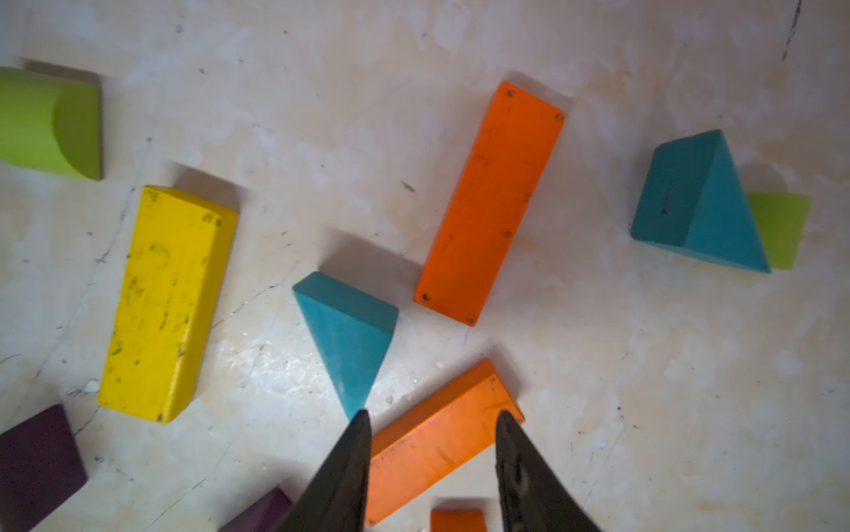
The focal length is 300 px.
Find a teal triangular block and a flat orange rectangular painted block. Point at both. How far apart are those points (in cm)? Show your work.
Teal triangular block: at (350, 331), depth ≈ 11.9 cm
Flat orange rectangular painted block: at (437, 442), depth ≈ 14.0 cm
Difference across the image ≈ 6.4 cm
Depth difference = 14.0 - 11.9 = 2.1 cm
Distance = sqrt(difference across the image^2 + depth difference^2) = sqrt(6.4^2 + 2.1^2) = 6.7 cm
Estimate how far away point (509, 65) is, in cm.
13.1
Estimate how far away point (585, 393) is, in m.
0.155
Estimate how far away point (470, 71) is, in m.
0.131
